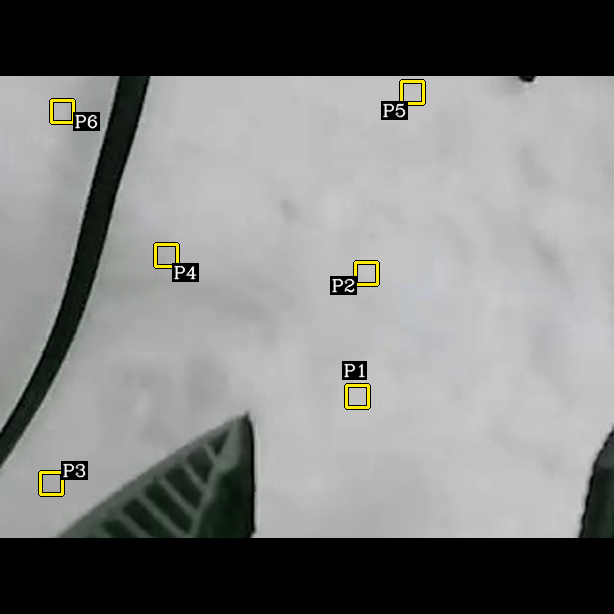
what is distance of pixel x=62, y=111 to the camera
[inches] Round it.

Roughly 6 inches

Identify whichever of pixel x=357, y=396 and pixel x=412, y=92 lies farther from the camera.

Pixel x=357, y=396

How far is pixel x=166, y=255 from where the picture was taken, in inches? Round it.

Roughly 7 inches

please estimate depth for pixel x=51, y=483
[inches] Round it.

Roughly 8 inches

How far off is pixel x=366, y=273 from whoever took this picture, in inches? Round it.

Roughly 7 inches

